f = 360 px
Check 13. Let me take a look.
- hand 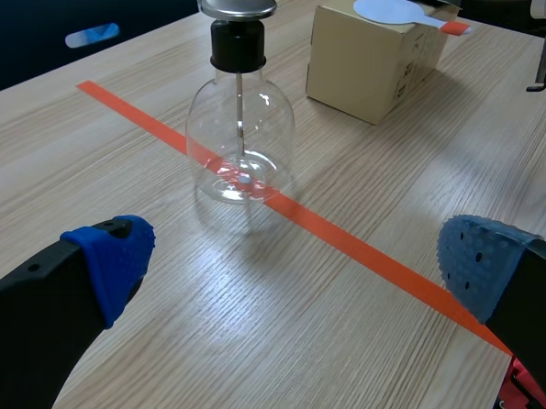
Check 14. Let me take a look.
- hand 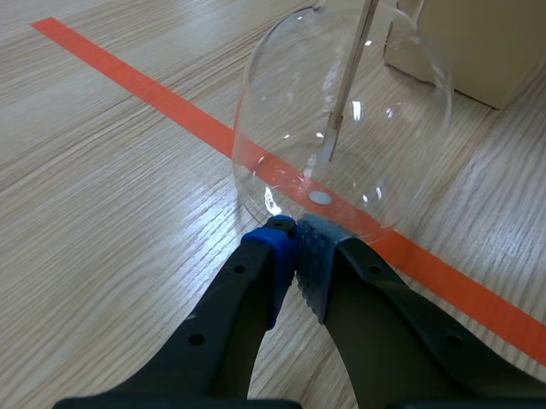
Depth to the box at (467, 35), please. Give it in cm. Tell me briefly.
Estimated at 25.5 cm.
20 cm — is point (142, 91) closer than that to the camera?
Nope
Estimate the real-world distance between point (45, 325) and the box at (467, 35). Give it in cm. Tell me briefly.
Approximately 30.8 cm.
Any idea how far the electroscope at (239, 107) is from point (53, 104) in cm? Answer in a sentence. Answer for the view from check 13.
They're about 28.9 cm apart.
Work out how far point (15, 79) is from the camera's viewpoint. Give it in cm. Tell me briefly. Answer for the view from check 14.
Around 24.8 cm.
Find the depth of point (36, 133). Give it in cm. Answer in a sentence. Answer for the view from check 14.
I'd say 22.0 cm.
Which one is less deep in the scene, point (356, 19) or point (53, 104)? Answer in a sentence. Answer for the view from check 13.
Point (356, 19) is closest.
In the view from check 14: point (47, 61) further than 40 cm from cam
Nope
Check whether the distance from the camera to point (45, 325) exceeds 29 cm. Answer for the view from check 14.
Nope
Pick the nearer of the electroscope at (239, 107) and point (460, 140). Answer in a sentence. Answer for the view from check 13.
That would be the electroscope at (239, 107).
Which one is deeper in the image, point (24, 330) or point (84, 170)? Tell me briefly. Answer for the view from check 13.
Farther: point (84, 170)
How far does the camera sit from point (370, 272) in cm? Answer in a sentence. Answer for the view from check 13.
Its depth is about 28.0 cm.
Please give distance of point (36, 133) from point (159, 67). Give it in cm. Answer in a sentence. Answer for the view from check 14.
My estimate is 9.7 cm.
